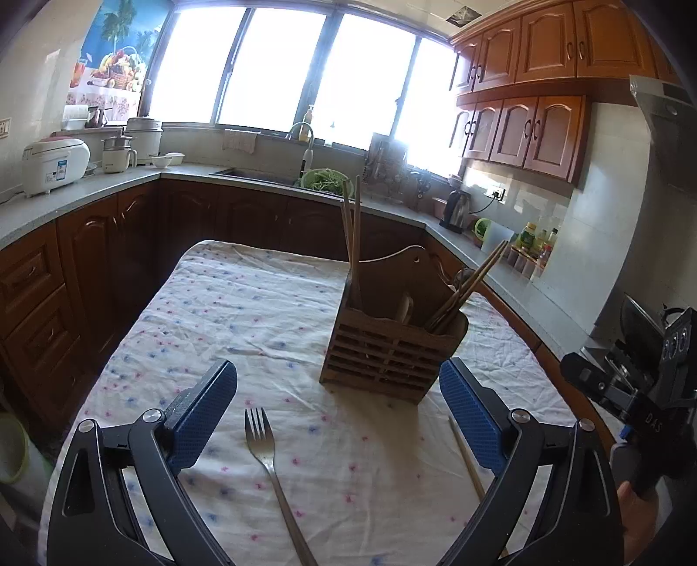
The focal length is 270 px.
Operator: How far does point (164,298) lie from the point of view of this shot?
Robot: ~0.38 m
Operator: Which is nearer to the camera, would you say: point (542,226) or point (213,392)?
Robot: point (213,392)
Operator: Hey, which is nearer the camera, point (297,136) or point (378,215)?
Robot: point (378,215)
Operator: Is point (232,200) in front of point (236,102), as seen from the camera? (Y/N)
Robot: Y
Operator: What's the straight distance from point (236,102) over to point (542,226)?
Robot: ~2.16 m
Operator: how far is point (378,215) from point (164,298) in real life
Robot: ~1.11 m
